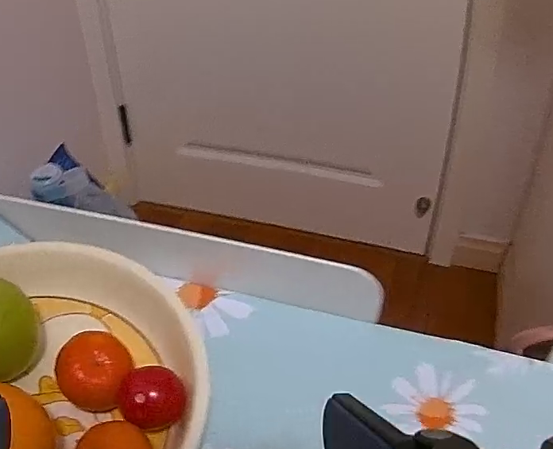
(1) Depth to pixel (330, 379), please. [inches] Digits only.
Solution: 11.8
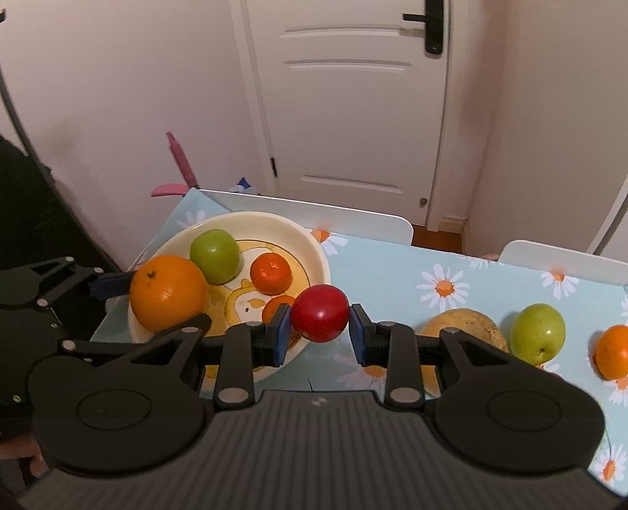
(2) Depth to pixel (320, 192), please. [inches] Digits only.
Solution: 56.9
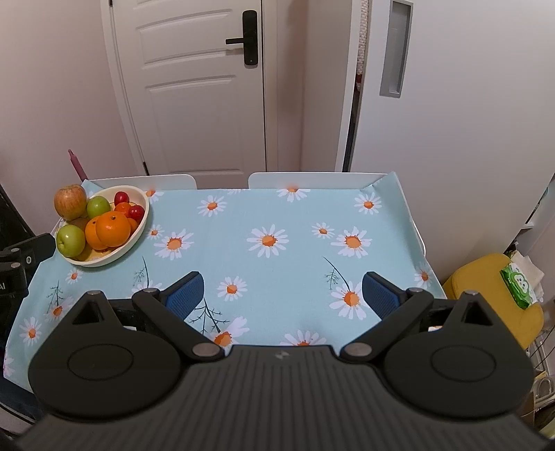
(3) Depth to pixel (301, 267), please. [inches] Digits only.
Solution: 14.5
